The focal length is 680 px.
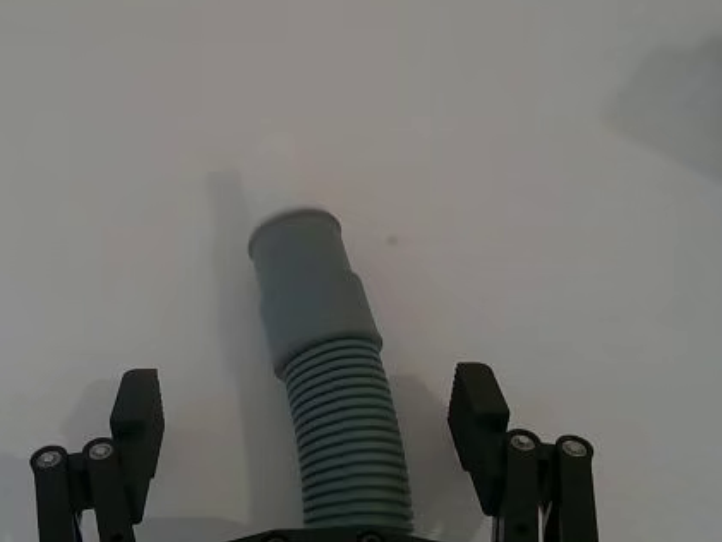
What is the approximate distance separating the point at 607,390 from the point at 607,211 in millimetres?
65

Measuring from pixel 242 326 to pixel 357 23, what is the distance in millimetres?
147

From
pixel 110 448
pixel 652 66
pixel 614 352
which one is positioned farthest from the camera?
pixel 652 66

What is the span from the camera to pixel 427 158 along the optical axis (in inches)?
9.14

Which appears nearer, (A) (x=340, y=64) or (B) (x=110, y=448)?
(B) (x=110, y=448)

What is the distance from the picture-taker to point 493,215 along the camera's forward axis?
0.727 feet

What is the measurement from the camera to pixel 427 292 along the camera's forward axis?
7.89 inches

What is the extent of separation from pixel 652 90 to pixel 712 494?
15.4 cm

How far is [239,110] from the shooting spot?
0.23 m

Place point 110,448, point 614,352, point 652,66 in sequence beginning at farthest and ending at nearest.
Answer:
point 652,66
point 614,352
point 110,448

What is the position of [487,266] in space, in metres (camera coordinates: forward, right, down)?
(0.210, 0.038, -0.001)

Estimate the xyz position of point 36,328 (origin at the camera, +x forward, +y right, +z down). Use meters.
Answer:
(0.174, -0.088, 0.015)

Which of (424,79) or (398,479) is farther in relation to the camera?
(424,79)

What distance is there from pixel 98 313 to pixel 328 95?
116 millimetres

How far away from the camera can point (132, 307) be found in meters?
0.18

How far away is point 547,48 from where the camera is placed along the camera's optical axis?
27.3cm

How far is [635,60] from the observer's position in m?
0.28

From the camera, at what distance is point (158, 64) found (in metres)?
0.24

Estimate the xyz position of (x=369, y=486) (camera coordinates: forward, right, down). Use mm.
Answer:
(147, 2, 47)

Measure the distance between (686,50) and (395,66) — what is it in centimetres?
11.9

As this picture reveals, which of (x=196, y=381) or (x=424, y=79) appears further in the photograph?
(x=424, y=79)

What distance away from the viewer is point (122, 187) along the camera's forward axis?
0.21 m

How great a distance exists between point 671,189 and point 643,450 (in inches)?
3.88
